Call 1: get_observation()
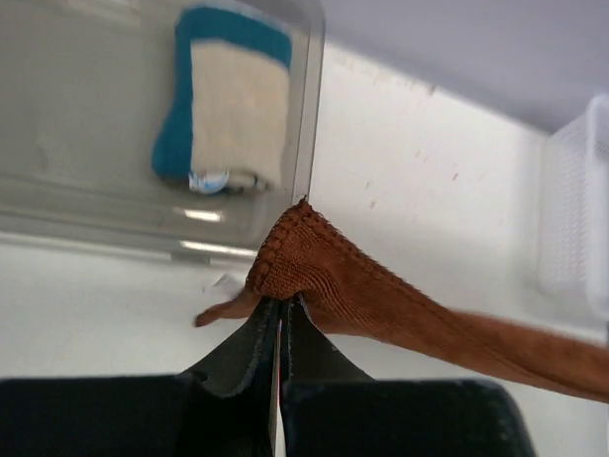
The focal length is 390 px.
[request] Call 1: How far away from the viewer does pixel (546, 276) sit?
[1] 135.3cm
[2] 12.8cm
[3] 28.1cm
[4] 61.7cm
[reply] 4
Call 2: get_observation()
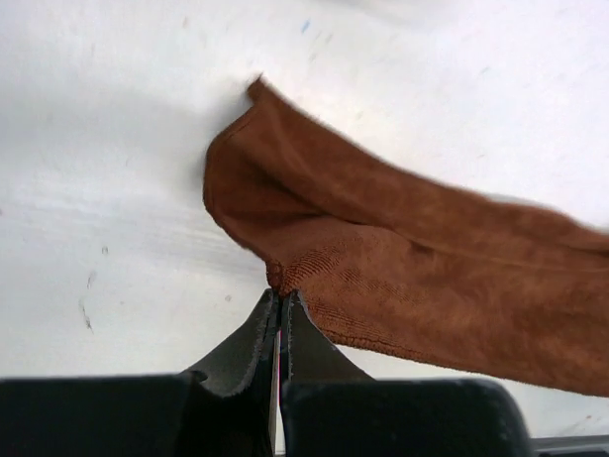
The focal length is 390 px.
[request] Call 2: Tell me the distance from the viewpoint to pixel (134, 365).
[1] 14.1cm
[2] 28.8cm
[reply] 2
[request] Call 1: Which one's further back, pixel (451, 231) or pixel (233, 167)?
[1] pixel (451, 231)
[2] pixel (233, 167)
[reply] 1
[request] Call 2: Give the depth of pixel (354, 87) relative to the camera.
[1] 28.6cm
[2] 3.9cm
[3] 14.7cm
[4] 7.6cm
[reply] 1
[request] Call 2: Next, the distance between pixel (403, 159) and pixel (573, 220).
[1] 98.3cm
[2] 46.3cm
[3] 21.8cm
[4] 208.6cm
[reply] 3
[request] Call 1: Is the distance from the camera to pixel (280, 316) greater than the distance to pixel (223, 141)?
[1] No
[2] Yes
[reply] 1
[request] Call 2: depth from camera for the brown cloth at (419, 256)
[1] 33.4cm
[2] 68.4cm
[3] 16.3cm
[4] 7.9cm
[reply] 1
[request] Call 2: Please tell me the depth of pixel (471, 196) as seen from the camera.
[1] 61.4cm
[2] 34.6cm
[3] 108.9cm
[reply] 2
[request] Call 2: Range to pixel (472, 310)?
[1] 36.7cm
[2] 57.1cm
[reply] 1
